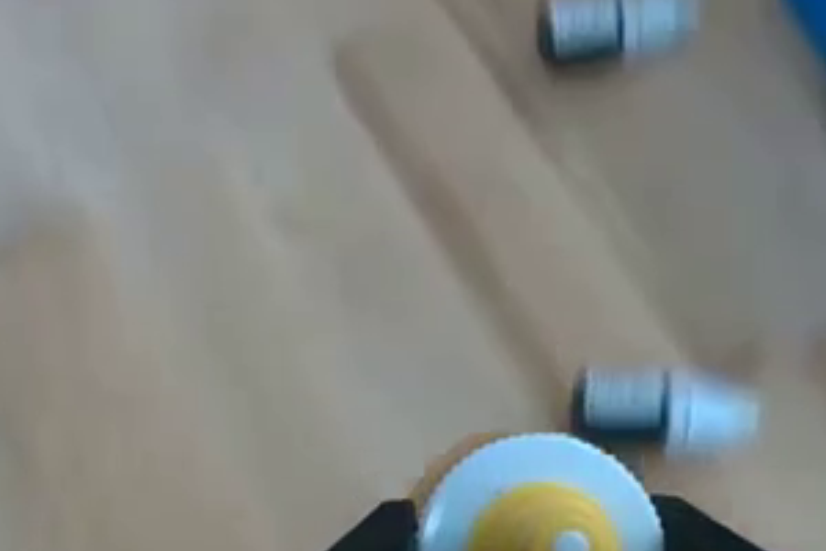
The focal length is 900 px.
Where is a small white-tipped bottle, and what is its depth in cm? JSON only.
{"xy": [678, 411], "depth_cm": 23.1}
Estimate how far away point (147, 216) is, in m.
0.27
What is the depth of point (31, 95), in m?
0.28
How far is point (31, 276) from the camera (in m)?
0.26
